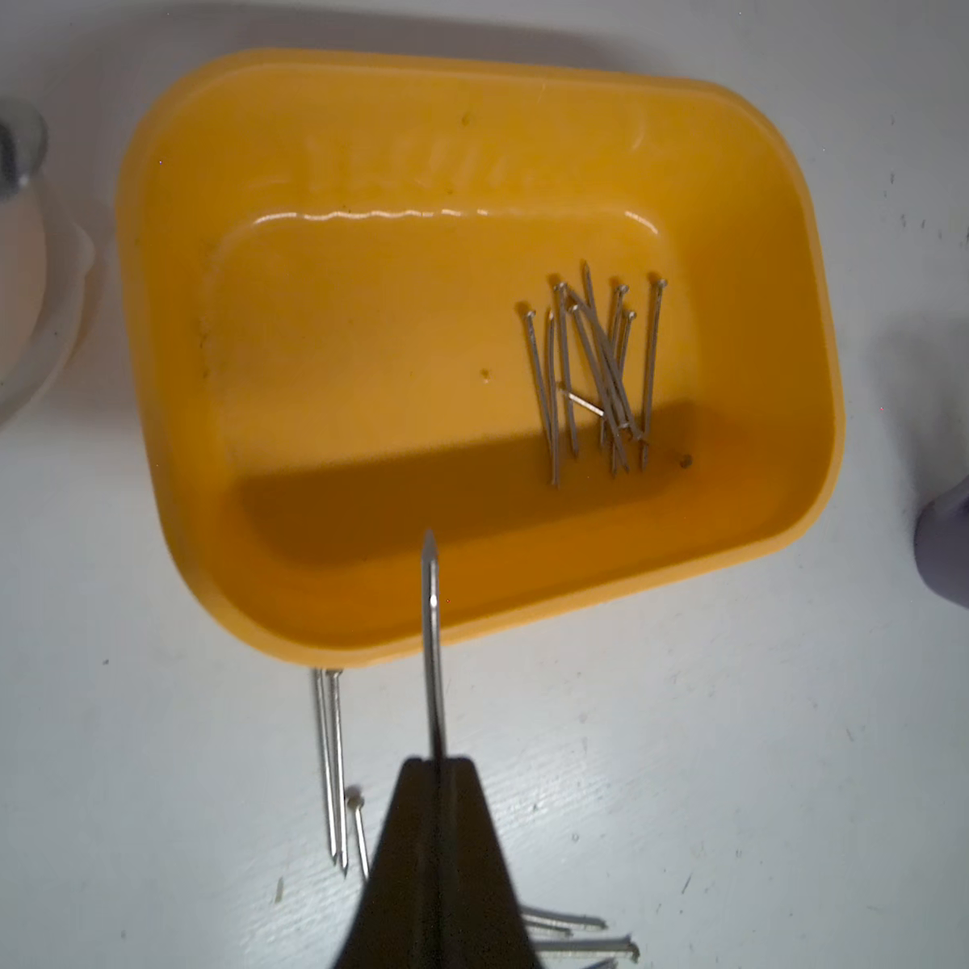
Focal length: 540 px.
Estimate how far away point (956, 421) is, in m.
0.332
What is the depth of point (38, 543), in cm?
18.3
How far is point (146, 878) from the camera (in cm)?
18.9
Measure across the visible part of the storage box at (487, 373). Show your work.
True size ≈ 16.3 cm
Edge pixels: (436, 60), (527, 620)
Size in the image = sqrt((527 - 436)^2 + (620 - 60)^2) = 567 px
